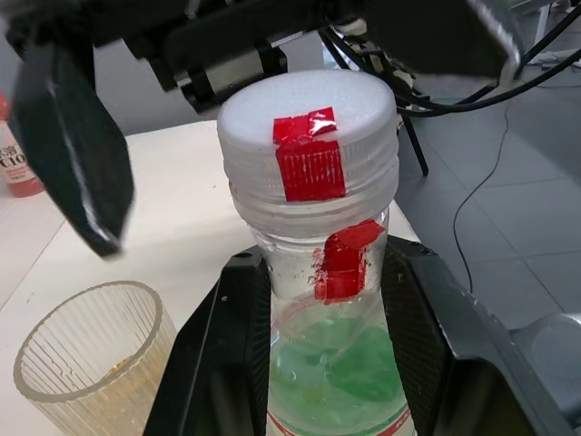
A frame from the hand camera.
> Depth estimate for pixel (265,67), please.
0.117 m
> Who's closer to the camera, pixel (323,242) or pixel (24,196)?
Pixel (323,242)
> What distance separates pixel (391,57) from the camera?
0.095 m
> Is pixel (313,270) more than 0.2 m from where the picture was taken?
No
> So how far away from us is pixel (69,145) in this picture?
0.068 m
> i need the depth for pixel (63,370)
0.189 m
> What is the true 3D distance from pixel (391,57) to pixel (313,270)?
0.061 m
> What is the true 3D distance from pixel (24,196) to pixel (323,242)?
0.603 m
